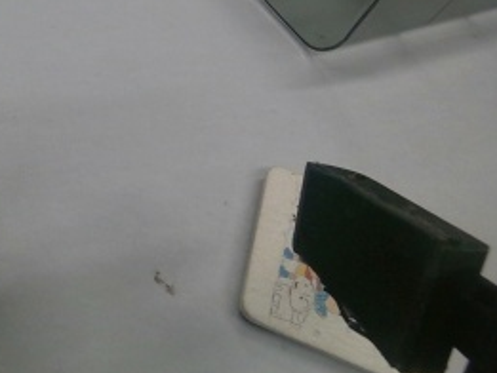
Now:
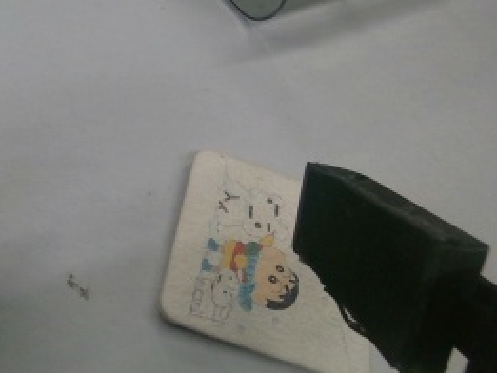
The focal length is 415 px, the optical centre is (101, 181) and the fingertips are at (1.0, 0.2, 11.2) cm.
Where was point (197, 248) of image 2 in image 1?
[274, 255]
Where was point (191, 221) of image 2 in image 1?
[268, 231]
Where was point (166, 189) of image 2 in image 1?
[241, 200]
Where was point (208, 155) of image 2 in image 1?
[281, 171]
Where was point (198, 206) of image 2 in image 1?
[274, 217]
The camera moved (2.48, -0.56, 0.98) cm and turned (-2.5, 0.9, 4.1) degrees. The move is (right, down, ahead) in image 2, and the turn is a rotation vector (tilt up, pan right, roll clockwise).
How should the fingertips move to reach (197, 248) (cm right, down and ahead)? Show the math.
Same point in image 1: (274, 255)
Lens distortion: small
Corrected for the turn = (274, 255) rotated by (2.5, -0.9, -4.1) degrees = (270, 224)
Disparity in x = 270 − 197 = 73 px
Pixels from centre = 270 − 101 = 169 px
Depth = (focal length × move right − pixels from centre × move ahead) ÷ disparity = (415 × 2.48 − 169 × 0.98) ÷ 73 = (1029.2 − 165.62) ÷ 73 = 863.58 ÷ 73 = 11.8 cm
Right of the camera = (x − centre x) × depth ÷ focal length = (197 − 101) × 11.8 ÷ 415 = 2.7 cm
Down from the camera = (y − centre y) × depth ÷ focal length = (248 − 181) × 11.8 ÷ 415 = 1.9 cm
From the fingertips = (right, down, depth) − fingertips = (2.7, 1.9, 11.8) − (1.0, 0.2, 11.2) = (1.7, 1.7, 0.6) cm
Between the fingers? no
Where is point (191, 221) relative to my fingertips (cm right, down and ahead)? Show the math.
Same point in image 1: (268, 231)
Lens distortion: small
Corrected for the turn = (268, 231) rotated by (2.5, -0.9, -4.1) degrees = (262, 201)
Disparity in x = 262 − 191 = 71 px
Pixels from centre = 262 − 101 = 161 px
Depth = (focal length × move right − pixels from centre × move ahead) ÷ disparity = (415 × 2.48 − 161 × 0.98) ÷ 71 = (1029.2 − 157.78) ÷ 71 = 871.42 ÷ 71 = 12.3 cm
Right of the camera = (x − centre x) × depth ÷ focal length = (191 − 101) × 12.3 ÷ 415 = 2.7 cm
Down from the camera = (y − centre y) × depth ÷ focal length = (221 − 181) × 12.3 ÷ 415 = 1.2 cm
From the fingertips = (right, down, depth) − fingertips = (2.7, 1.2, 12.3) − (1.0, 0.2, 11.2) = (1.7, 1.0, 1.1) cm
Between the fingers? maybe
